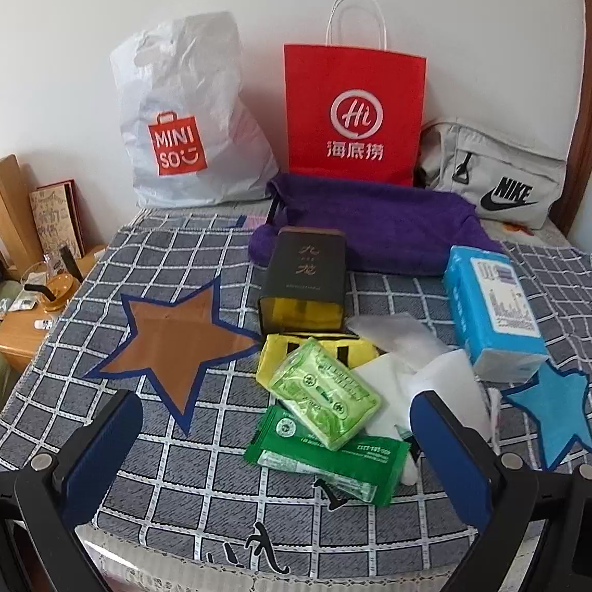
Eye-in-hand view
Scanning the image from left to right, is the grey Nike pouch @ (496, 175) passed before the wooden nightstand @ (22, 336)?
No

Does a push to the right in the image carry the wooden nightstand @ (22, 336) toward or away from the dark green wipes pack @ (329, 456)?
Toward

